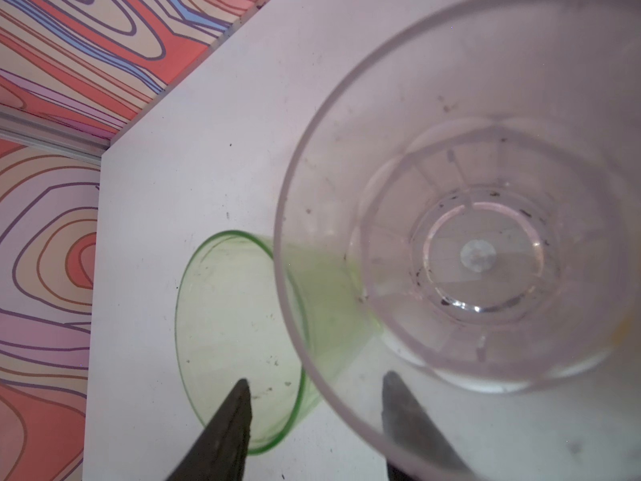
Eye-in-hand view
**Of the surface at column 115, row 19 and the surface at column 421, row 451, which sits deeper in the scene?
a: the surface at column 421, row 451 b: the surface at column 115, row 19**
b

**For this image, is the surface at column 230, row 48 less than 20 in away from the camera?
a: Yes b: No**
a

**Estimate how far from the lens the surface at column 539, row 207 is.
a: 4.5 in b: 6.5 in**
a

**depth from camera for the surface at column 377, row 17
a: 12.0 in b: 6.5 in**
b

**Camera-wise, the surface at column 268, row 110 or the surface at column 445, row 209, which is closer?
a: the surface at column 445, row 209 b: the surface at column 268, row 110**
a

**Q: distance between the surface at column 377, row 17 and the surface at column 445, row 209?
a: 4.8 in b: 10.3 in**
a

